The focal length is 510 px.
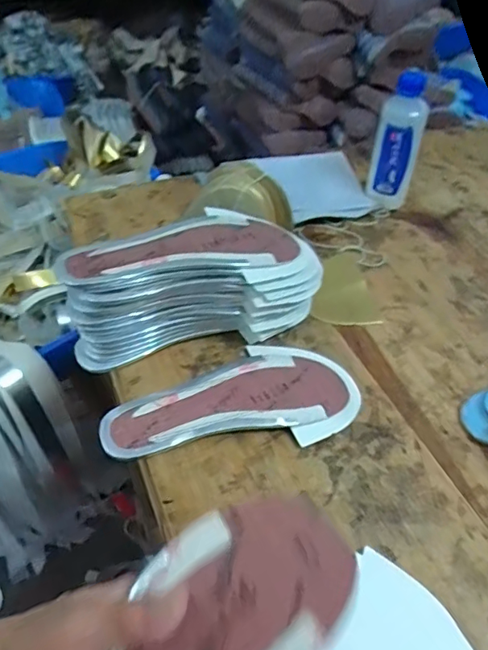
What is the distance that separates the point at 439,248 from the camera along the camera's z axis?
670 millimetres

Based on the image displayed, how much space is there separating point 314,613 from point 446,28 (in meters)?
2.686

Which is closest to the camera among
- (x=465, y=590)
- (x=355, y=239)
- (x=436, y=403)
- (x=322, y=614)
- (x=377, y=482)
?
(x=322, y=614)

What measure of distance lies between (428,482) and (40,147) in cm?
93.1

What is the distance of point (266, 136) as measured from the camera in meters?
1.729

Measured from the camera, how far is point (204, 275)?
0.478 meters

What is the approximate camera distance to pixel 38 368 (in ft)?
2.052

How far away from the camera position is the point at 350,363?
530 mm

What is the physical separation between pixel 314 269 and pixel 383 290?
138 millimetres

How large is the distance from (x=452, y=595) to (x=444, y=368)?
0.729 ft

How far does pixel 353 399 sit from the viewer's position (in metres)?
0.493

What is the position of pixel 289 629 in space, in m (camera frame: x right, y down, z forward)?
(0.020, 0.135, 0.227)

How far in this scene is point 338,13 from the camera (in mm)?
1566

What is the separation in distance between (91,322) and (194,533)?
265 mm

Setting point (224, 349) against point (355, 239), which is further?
point (355, 239)

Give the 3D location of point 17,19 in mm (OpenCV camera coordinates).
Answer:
(-941, -1269, 2126)

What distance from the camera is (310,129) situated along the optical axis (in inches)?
70.96

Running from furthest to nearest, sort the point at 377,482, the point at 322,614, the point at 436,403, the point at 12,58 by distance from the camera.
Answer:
the point at 12,58, the point at 436,403, the point at 377,482, the point at 322,614

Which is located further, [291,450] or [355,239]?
[355,239]

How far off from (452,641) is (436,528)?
0.081 meters

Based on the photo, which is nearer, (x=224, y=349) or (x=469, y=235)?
(x=224, y=349)

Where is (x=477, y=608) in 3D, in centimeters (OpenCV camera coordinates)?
(17.0, 20.6, 37.1)

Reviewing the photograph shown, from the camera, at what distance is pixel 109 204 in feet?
2.293
